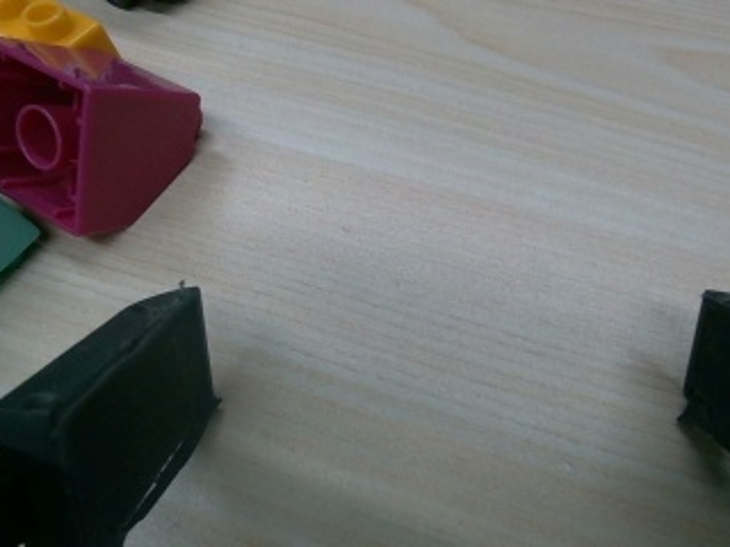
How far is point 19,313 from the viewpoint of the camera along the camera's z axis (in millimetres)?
111

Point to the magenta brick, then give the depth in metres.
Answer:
[90, 137], 0.100 metres

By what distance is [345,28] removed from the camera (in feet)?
0.483

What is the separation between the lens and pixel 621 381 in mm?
94

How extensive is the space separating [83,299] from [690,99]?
0.158m

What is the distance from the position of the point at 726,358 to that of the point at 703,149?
72 mm

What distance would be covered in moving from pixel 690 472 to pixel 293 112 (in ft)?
0.395

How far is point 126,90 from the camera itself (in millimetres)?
103

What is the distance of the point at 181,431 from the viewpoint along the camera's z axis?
0.076 m

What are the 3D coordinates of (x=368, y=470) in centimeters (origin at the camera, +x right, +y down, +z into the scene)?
(0.1, 3.6, 9.0)

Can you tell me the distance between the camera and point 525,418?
0.092 meters

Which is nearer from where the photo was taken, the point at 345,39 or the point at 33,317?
the point at 33,317

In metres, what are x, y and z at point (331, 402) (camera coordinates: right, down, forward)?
(-0.006, 0.025, 0.097)

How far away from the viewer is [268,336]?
0.342 ft

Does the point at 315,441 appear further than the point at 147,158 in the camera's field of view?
No

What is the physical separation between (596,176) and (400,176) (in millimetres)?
48

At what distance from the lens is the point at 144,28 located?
15.3 centimetres

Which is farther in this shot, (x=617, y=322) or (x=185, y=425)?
(x=617, y=322)
